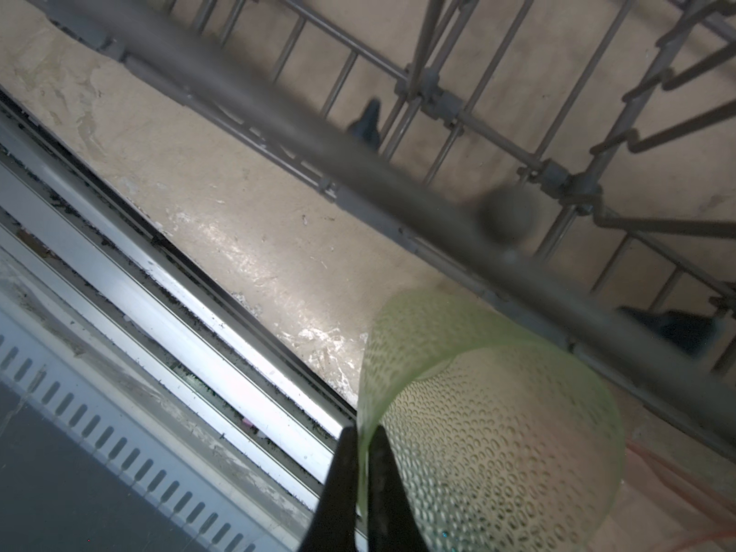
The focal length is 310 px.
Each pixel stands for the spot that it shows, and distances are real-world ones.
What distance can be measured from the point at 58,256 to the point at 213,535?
0.202 m

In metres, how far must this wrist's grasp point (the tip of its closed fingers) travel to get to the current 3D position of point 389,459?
0.019

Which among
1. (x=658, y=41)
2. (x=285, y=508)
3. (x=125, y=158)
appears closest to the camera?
(x=658, y=41)

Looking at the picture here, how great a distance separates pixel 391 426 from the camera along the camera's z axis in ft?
0.472

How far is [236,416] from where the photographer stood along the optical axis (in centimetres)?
21.4

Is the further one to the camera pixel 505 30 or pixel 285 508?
pixel 285 508

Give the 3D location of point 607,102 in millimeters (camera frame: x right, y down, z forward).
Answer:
(135, -91, 176)

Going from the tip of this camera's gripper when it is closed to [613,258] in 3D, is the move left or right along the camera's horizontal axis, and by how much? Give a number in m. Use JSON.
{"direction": "right", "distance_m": 0.149}

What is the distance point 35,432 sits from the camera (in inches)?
7.97

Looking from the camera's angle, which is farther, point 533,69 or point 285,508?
point 285,508

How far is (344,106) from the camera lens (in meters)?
0.177

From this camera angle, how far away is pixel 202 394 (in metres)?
0.211

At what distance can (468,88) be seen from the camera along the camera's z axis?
17.5 centimetres

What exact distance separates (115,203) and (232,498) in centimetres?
19.8

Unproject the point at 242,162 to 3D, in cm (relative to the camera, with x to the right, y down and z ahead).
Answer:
(-7.5, -6.4, 18.4)

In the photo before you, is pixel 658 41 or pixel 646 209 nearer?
pixel 658 41

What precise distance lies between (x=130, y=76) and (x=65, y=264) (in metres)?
0.119

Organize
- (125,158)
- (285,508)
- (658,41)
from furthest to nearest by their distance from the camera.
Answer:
(285,508) > (125,158) > (658,41)

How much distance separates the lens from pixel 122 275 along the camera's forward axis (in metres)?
0.196

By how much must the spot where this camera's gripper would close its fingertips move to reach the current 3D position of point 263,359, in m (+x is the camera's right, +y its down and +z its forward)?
(-0.065, 0.001, 0.107)

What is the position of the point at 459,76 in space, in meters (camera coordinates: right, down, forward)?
(0.051, -0.105, 0.174)

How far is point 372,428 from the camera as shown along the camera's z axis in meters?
0.087

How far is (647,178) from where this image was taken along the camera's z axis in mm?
182

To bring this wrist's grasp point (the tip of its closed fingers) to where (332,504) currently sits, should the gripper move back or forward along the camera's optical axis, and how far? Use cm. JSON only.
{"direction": "back", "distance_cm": 2.9}

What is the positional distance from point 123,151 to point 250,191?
80 millimetres

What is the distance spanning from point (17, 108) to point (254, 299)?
183 millimetres
